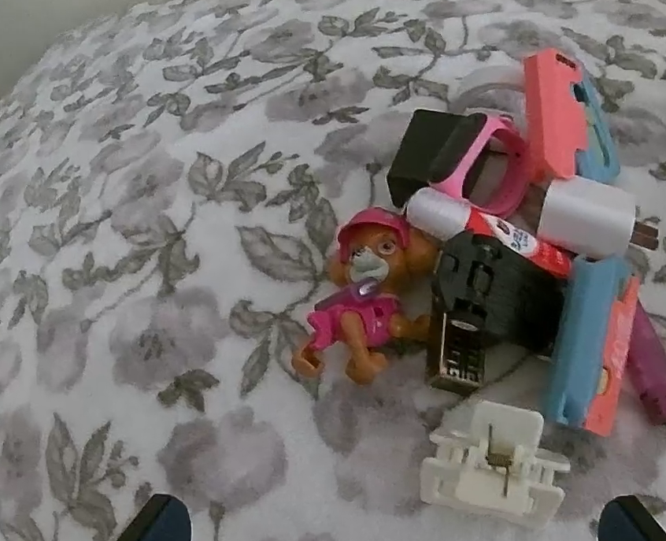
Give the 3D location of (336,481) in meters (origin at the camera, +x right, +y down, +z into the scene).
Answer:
(0.000, 0.086, 0.186)

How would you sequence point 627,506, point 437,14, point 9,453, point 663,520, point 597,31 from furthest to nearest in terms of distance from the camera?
point 437,14 → point 597,31 → point 9,453 → point 663,520 → point 627,506

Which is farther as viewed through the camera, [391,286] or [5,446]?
[5,446]

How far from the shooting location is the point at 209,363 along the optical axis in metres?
0.23

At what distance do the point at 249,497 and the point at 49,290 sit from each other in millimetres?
216

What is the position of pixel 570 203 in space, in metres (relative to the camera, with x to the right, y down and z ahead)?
(0.107, -0.034, 0.202)

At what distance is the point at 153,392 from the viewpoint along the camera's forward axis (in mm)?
233

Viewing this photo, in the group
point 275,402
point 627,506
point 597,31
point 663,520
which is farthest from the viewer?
point 597,31

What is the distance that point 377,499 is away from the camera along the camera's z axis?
17.8 centimetres

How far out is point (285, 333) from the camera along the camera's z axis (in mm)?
232

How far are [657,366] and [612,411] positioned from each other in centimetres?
3.3

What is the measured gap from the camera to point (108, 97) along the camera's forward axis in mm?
443

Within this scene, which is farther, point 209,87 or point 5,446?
point 209,87

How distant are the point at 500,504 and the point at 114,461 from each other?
189 millimetres

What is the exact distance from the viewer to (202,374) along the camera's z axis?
0.23m

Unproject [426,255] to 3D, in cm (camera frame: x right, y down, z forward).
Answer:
(4.1, -0.7, 21.0)

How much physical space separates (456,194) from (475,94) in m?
0.08

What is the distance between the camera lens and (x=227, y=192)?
29.9 cm

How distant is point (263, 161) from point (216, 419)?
0.551 ft

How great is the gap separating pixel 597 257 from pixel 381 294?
101 millimetres

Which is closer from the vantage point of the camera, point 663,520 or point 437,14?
point 663,520

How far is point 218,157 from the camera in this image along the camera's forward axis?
0.32 metres

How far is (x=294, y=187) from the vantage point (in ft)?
0.94
